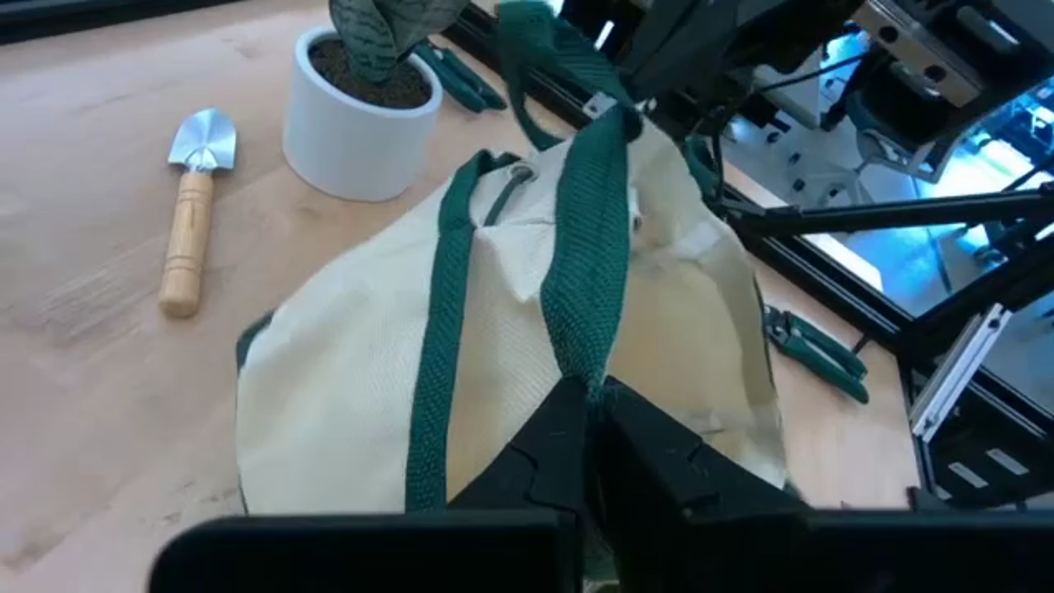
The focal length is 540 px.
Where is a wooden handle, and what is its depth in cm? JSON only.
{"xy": [185, 262], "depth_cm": 26.9}
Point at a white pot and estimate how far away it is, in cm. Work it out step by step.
Position in the image: (353, 142)
Opposite edges: (290, 98), (427, 140)
Apparent size = √((427 - 290)² + (140 - 98)²) = 143 px
True size ≈ 8.7 cm
Distance from the camera = focal length × true size / apparent size = 540 × 8.7 / 143 = 32.9 cm
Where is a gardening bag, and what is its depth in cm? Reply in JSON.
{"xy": [562, 270], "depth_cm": 11.9}
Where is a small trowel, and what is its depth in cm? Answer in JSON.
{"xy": [206, 137], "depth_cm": 33.4}
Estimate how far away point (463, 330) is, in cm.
12.9
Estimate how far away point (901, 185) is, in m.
3.410
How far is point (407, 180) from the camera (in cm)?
38.4
